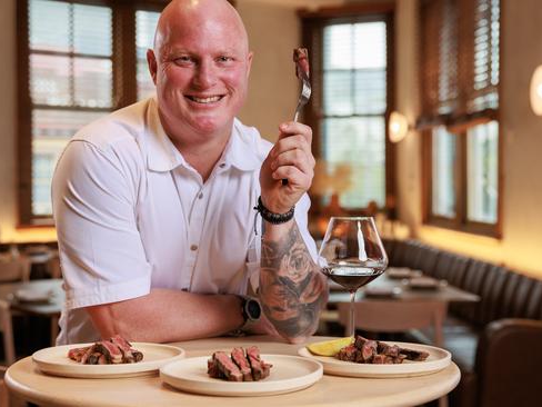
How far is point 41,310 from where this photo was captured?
487 cm

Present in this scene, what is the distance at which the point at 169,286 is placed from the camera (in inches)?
80.9

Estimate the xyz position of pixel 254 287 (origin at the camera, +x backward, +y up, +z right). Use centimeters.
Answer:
(-207, -18, -3)

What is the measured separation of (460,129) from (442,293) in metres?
2.24

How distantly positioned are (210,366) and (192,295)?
0.55 metres

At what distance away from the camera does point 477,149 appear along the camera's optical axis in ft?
25.0

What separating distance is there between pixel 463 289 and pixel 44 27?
4460mm

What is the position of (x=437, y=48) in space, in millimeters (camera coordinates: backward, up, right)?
(-8427, 1357, 1453)

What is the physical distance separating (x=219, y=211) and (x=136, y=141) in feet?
0.80

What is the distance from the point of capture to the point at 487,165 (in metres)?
7.43

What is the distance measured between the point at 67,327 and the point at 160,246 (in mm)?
290

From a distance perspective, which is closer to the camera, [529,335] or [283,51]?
[529,335]

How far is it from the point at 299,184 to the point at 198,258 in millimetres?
343

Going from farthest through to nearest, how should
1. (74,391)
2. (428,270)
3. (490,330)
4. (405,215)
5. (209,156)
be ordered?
(405,215), (428,270), (490,330), (209,156), (74,391)

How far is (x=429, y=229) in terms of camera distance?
347 inches

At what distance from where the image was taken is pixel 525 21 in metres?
6.43

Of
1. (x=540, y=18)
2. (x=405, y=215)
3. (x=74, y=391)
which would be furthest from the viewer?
(x=405, y=215)

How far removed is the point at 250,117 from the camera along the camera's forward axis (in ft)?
31.8

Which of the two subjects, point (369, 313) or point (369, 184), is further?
point (369, 184)

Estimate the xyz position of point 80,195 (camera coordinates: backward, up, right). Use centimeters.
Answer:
(-189, 2, -38)

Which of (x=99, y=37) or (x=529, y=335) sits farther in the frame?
(x=99, y=37)

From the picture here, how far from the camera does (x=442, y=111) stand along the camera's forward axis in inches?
327

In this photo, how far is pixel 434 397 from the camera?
4.68 ft
